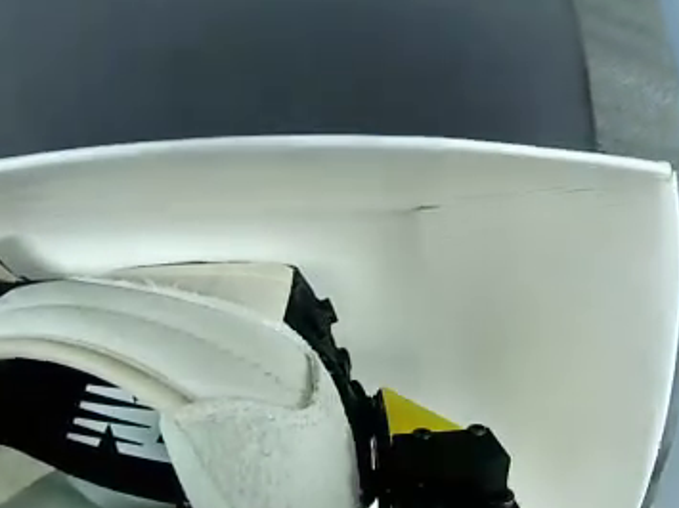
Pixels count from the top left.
What's the z-distance of the spot at (117, 249) from the camera? Answer: 0.161 m
What's the z-distance of the spot at (593, 319) from the camera? Answer: 0.074 m
What's the z-distance of the spot at (660, 4) from the camera? Answer: 0.217 m
What's the z-distance of the spot at (197, 113) from the camera? Answer: 0.179 m
